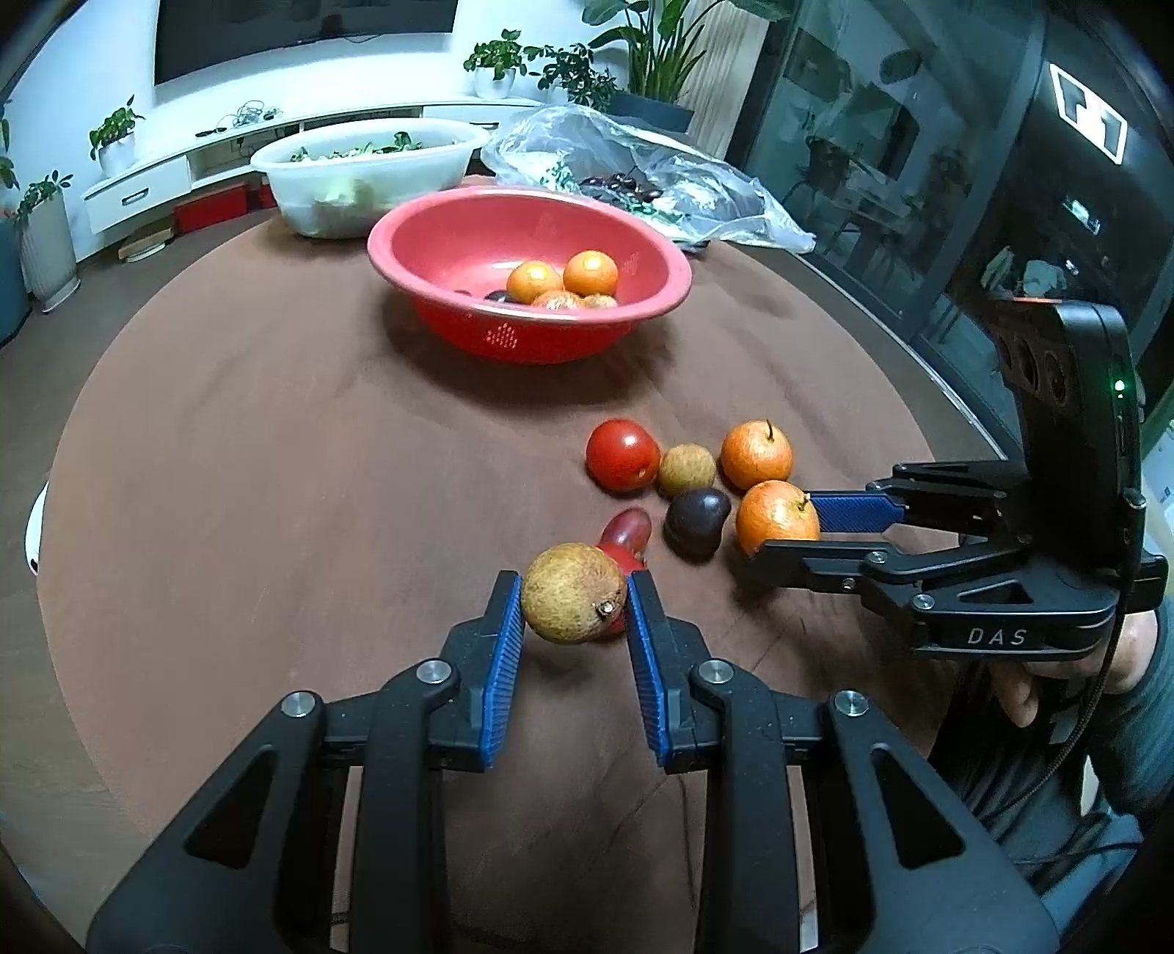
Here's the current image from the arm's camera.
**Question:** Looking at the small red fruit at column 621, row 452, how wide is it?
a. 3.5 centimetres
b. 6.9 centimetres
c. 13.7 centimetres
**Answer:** a. 3.5 centimetres

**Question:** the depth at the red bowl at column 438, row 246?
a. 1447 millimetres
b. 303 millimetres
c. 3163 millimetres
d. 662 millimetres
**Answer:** b. 303 millimetres

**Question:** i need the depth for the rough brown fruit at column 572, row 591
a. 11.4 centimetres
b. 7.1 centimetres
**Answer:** a. 11.4 centimetres

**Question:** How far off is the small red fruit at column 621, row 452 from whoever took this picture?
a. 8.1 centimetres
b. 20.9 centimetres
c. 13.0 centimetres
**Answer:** b. 20.9 centimetres

